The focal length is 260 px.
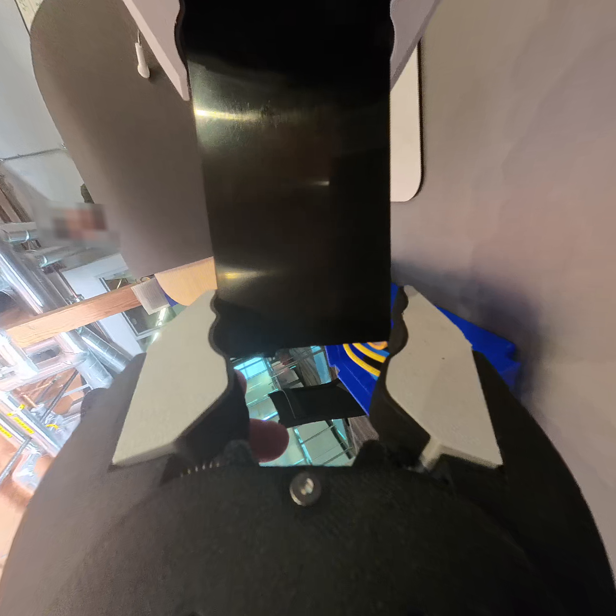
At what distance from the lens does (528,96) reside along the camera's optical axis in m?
0.178

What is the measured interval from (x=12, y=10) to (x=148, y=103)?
488.8 cm

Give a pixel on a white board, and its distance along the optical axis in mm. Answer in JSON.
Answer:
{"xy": [405, 133], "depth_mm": 275}

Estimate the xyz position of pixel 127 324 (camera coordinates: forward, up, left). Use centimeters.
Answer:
(355.8, -22.7, 248.9)

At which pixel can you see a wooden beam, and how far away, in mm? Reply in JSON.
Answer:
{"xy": [66, 316], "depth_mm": 2197}

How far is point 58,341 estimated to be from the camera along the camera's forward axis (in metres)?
2.426

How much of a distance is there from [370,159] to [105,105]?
1.188 feet

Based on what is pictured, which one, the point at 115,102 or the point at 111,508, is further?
the point at 115,102

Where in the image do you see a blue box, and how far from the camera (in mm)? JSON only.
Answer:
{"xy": [486, 345], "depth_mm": 260}

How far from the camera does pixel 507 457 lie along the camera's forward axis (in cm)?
5.8

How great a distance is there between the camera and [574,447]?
0.800ft

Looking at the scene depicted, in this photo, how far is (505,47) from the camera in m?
0.179

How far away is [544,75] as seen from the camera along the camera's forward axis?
16.7 centimetres

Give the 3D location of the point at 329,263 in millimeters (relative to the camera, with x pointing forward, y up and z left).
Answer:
(104, 18, -8)

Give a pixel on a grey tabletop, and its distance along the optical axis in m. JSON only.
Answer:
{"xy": [516, 166], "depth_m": 0.200}

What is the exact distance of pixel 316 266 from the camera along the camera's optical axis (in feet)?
0.343

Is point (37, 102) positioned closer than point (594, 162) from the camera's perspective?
No

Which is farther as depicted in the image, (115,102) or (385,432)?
(115,102)

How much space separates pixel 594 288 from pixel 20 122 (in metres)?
5.048

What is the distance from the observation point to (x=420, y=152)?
269 millimetres

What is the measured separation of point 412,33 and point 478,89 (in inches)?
6.20
